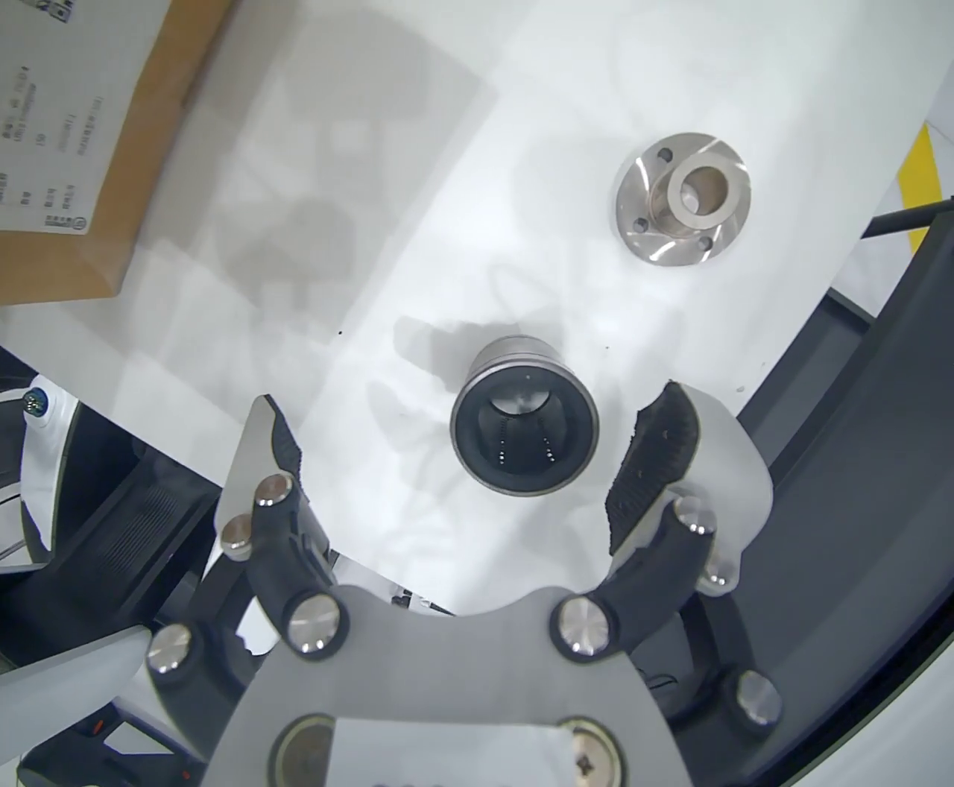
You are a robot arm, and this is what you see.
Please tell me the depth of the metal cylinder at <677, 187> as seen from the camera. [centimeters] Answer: That's 13.4 centimeters.
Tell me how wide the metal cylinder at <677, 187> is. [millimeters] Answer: About 56 millimeters.
